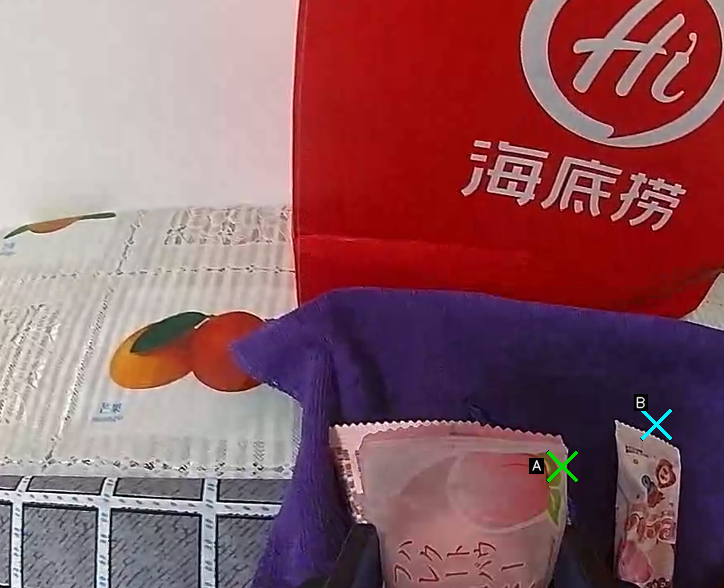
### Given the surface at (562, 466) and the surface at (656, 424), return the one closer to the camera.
the surface at (562, 466)

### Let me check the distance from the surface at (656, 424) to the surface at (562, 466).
around 5.0 inches

